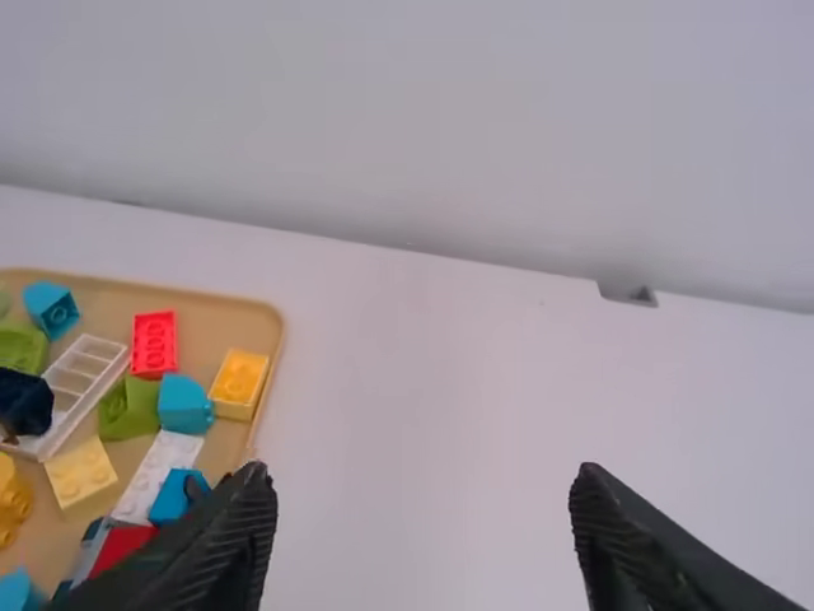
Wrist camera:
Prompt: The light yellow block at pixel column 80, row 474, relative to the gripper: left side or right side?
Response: left

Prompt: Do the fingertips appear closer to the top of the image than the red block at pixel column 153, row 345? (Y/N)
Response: N

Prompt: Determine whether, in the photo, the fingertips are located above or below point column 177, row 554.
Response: above

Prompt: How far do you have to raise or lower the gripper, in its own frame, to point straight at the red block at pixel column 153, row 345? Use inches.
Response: down by 5.0

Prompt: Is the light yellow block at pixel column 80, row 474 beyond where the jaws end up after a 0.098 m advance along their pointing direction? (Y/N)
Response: Y

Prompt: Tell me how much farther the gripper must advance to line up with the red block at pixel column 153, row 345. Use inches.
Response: 10.7

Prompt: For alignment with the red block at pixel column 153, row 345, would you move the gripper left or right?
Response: left

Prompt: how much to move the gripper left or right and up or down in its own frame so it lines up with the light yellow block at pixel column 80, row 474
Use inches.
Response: left by 8.2 and down by 6.0

